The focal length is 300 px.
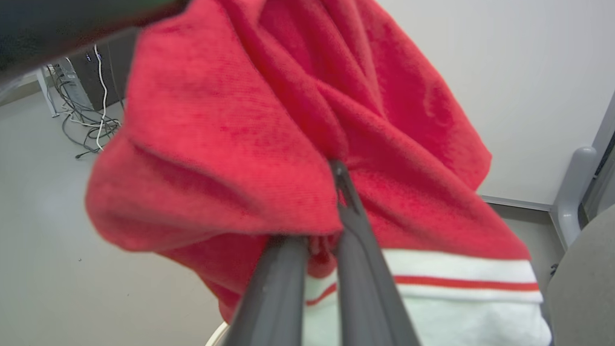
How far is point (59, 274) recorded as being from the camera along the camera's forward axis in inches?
30.38

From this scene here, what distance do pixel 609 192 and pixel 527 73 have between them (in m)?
0.327

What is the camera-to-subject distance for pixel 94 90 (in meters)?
1.586

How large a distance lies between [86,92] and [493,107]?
1.843 metres

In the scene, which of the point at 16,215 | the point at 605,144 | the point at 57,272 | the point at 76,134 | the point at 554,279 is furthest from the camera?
the point at 76,134

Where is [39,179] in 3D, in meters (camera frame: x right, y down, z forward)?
(-1.029, 0.024, 1.159)

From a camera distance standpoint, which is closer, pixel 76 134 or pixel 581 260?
pixel 581 260

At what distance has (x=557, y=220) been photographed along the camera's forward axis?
24.45 inches

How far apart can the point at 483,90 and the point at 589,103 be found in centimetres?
18.8

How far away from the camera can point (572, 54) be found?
0.466 metres

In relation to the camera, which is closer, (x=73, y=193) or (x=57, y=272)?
(x=57, y=272)

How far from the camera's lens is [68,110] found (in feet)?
5.617

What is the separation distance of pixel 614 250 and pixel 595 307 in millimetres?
69

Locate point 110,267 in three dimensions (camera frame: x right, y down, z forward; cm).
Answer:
(-49.5, 23.6, 77.2)

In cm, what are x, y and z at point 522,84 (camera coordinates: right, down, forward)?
(41.1, -16.8, 52.7)

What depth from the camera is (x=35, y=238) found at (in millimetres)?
895

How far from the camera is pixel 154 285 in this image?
708 millimetres

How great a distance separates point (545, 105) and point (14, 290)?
127.7 centimetres

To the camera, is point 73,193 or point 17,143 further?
point 17,143

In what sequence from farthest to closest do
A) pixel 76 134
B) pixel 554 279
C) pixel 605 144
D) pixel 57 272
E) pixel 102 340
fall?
pixel 76 134 → pixel 57 272 → pixel 102 340 → pixel 605 144 → pixel 554 279

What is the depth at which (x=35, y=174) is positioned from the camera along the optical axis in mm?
1193

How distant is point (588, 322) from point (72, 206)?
1.286 m

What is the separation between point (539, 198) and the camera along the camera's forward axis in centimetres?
64.6
